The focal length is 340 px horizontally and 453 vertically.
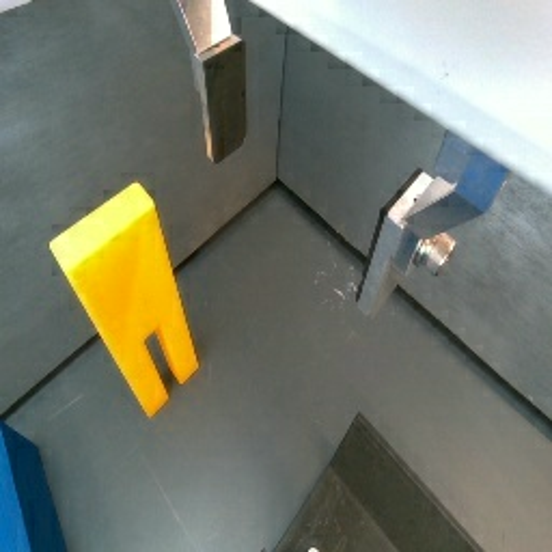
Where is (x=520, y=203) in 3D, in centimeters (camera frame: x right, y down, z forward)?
(21.5, -4.8, 28.5)

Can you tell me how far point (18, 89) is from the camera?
276 millimetres

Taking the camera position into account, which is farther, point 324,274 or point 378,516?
point 324,274

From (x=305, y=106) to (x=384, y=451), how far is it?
0.959 ft

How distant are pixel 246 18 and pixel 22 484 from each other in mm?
387

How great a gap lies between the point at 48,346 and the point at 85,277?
0.514ft

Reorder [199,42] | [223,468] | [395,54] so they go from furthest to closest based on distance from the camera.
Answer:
[223,468] → [199,42] → [395,54]

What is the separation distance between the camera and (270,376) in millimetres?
301

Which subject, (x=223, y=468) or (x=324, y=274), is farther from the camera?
(x=324, y=274)

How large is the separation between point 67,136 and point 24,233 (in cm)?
7.3

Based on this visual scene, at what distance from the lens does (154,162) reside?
0.33 meters

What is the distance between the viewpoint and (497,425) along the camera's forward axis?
280mm

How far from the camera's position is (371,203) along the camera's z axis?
1.154 ft

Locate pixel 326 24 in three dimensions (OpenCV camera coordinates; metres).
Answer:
(0.014, -0.047, 0.083)

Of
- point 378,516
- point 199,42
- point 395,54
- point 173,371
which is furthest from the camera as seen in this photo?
point 173,371

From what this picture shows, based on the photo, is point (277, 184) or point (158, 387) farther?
point (277, 184)

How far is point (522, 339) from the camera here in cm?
28.4

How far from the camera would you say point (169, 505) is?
25.3cm

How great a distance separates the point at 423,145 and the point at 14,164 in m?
0.37

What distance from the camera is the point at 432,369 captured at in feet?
1.00

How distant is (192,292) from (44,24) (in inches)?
8.43

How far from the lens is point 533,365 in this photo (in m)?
0.28

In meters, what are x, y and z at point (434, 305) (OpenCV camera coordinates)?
(0.156, 0.019, 0.318)
